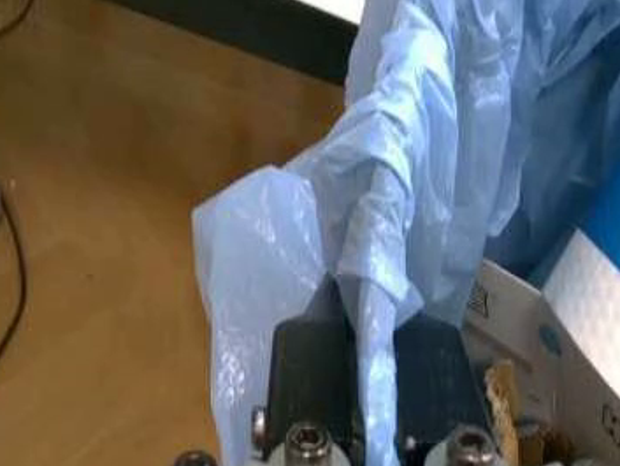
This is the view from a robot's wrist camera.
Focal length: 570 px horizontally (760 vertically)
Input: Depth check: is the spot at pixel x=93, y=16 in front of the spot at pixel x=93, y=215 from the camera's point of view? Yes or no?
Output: no
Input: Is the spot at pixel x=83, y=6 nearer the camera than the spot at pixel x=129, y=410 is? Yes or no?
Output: no
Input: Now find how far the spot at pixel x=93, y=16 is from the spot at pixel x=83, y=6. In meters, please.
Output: About 0.03 m.
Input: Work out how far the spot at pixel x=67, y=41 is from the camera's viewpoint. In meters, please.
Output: Approximately 1.20 m.
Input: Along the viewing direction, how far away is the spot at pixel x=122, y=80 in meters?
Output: The depth is 1.21 m.
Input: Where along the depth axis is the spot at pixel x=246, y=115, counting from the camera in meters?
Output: Around 1.30 m.
